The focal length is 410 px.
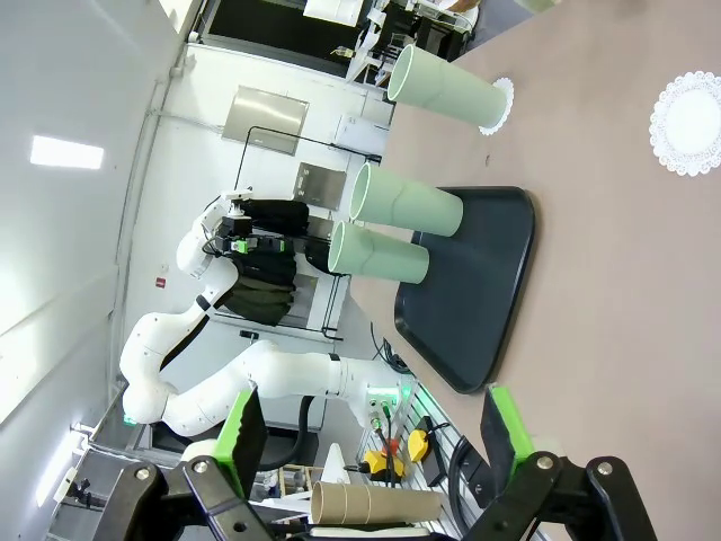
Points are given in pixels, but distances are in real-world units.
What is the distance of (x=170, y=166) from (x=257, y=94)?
3.981 feet

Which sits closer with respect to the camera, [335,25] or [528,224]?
[528,224]

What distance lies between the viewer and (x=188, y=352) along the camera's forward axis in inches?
169.31

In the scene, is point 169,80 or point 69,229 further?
point 169,80

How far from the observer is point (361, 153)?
14.115ft

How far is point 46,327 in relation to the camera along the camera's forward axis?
8.618ft

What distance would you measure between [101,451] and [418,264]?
3.847 metres

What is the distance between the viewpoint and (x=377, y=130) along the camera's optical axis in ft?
13.579

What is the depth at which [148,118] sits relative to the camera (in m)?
3.640

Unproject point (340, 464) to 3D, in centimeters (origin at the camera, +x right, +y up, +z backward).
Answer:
(-6.5, -56.3, -119.6)

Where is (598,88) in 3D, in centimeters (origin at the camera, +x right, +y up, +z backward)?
(25.3, 20.9, -35.0)

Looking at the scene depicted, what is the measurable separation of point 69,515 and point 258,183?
3.825 meters

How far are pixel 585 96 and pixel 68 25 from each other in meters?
3.102

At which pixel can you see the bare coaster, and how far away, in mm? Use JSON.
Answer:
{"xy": [687, 107], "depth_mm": 238}

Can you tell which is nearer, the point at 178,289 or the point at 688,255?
the point at 688,255

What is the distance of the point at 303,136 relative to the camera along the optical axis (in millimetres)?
4167

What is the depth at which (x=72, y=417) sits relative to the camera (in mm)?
3262

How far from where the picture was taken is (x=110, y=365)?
4.135 metres
